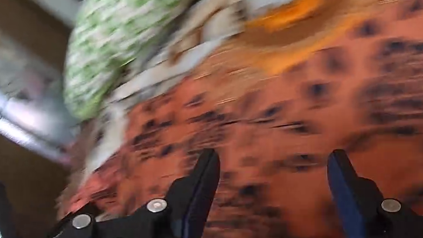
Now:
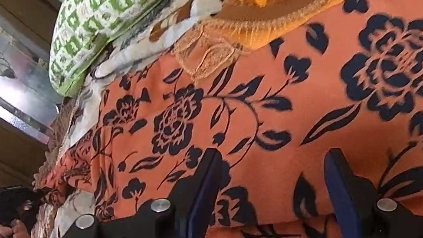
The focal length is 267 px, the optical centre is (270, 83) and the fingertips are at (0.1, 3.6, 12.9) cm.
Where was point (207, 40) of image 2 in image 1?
[228, 65]
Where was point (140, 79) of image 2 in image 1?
[164, 103]
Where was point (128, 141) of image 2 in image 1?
[158, 166]
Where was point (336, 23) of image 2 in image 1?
[353, 46]
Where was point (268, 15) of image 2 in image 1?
[286, 38]
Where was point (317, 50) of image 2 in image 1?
[335, 74]
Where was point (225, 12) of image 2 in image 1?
[244, 36]
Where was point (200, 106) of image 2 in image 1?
[227, 130]
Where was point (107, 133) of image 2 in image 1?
[134, 157]
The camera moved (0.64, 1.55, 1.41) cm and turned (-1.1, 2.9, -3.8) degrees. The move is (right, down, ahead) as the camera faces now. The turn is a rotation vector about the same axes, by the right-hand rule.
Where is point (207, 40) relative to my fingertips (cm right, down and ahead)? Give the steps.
Same point in image 1: (228, 65)
Lens distortion: too large to triangulate
Estimated depth ≈ 27.5 cm
Right of the camera ≈ -6.7 cm
Down from the camera ≈ -4.5 cm
Offset = (right, down, depth) − fingertips = (-6.7, -4.5, 27.5) − (0.1, 3.6, 12.9) = (-6.8, -8.1, 14.6) cm
Between the fingers? no
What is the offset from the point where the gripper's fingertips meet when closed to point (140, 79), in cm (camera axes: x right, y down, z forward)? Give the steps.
Same point in image 1: (164, 103)
Lens distortion: large, but it mostly cancels out here
Corrected for the turn = (164, 103) rotated by (1.1, -2.9, 3.8) degrees = (147, 91)
Parallax in y = 91 − 79 = 12 px
Pixels from centre = 91 − 83 = 8 px
Depth = (focal length × move down − pixels from centre × move ahead) ÷ parallax = (267 × 1.55 − 8 × 1.41) ÷ 12 = (413.85 − 11.28) ÷ 12 = 402.57 ÷ 12 = 33.5 cm
Right of the camera ≈ -17.8 cm
Down from the camera ≈ -0.6 cm
Offset = (right, down, depth) − fingertips = (-17.8, -0.6, 33.5) − (0.1, 3.6, 12.9) = (-17.9, -4.2, 20.6) cm
Between the fingers? no
